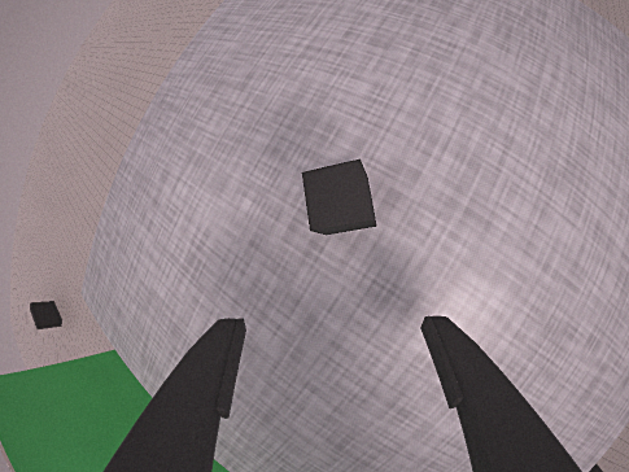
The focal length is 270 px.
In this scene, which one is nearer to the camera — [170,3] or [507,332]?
[507,332]

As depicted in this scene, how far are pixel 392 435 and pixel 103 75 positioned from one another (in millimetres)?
2864

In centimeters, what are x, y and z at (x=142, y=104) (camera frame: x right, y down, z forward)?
(-104.5, -80.8, 130.0)

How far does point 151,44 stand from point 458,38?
84.10 inches

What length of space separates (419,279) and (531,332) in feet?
0.346

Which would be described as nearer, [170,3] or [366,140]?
[366,140]

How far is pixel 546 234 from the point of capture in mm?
157

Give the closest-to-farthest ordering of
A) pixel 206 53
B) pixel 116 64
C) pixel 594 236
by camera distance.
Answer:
pixel 594 236, pixel 206 53, pixel 116 64

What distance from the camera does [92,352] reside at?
1347 mm

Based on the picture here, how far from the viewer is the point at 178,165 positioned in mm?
267

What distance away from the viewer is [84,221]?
4.669ft

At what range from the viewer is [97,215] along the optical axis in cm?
135.8

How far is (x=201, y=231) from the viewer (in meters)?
0.249

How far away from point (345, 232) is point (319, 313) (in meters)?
0.066

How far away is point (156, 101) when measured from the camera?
0.966ft

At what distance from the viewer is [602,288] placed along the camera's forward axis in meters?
0.134

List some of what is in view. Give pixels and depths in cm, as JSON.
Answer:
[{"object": "cube", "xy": [339, 199], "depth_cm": 16.9}]

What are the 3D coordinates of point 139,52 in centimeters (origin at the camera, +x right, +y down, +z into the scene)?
(-129.8, -138.1, 142.0)
